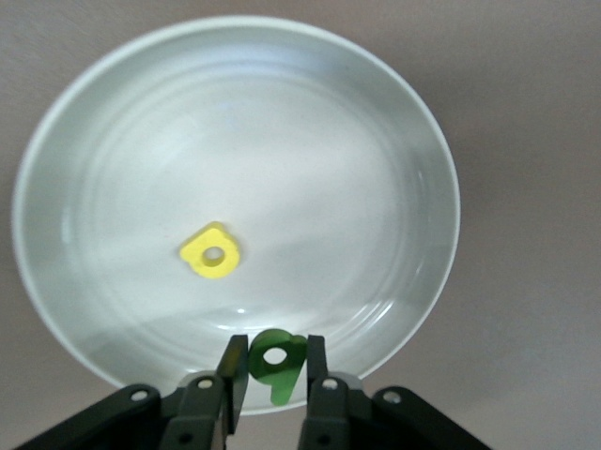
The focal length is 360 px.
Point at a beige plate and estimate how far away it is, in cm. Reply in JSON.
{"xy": [413, 141], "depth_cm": 16.6}
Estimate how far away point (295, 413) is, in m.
0.248
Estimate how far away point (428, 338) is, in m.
0.240
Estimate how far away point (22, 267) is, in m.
0.150
